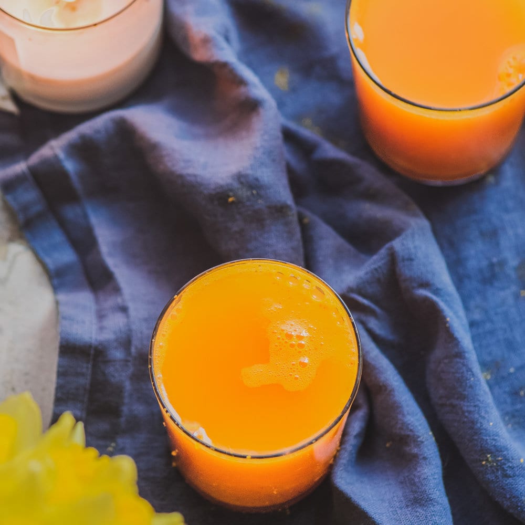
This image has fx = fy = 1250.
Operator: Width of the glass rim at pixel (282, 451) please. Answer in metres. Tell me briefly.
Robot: 0.083 metres
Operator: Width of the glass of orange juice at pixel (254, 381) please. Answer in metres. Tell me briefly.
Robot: 0.084 metres
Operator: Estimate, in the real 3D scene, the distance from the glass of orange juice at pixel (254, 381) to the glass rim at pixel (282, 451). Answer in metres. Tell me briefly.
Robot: approx 0.038 metres
